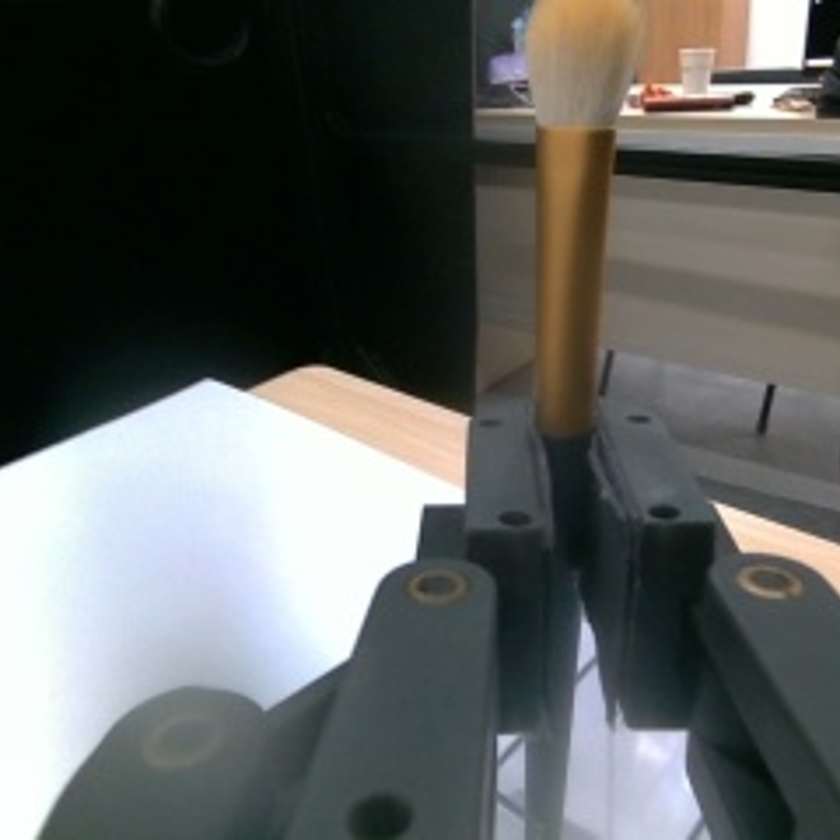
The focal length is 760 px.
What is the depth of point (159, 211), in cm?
135.9
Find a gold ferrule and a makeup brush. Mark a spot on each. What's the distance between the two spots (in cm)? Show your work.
Gold ferrule: at (572, 148), depth ≈ 8.5 cm
Makeup brush: at (582, 47), depth ≈ 8.0 cm
Difference in the image plane ≈ 0.9 cm
Depth difference = 8.5 - 8.0 = 0.5 cm
Distance = sqrt(difference in the image plane^2 + depth difference^2) = sqrt(0.9^2 + 0.5^2) = 1.0 cm
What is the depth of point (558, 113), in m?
0.084
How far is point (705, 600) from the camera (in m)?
0.071
